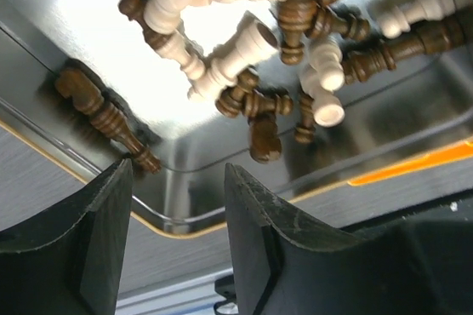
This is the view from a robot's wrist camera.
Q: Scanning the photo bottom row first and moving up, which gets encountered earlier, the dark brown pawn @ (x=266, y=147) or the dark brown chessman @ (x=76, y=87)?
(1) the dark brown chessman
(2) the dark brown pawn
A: 2
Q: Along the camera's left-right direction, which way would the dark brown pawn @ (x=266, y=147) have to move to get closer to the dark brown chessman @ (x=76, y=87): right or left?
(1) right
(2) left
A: 2
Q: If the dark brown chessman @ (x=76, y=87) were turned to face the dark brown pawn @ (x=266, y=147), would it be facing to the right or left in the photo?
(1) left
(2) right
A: 2
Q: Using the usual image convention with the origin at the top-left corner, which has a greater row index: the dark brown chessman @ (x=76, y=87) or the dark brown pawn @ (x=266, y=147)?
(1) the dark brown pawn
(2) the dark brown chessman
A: 1
